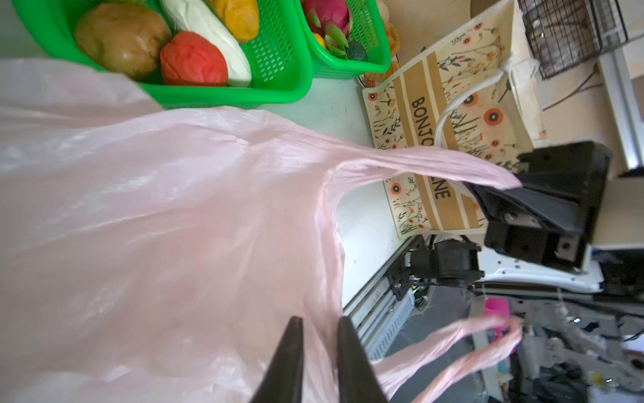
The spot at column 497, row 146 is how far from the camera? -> roughly 41 cm
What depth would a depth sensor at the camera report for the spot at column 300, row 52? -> roughly 32 cm
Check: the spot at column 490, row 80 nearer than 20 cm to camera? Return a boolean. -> false
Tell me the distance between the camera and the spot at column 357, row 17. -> roughly 51 cm
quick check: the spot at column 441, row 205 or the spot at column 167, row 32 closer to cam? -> the spot at column 167, row 32
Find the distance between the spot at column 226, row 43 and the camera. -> roughly 29 cm
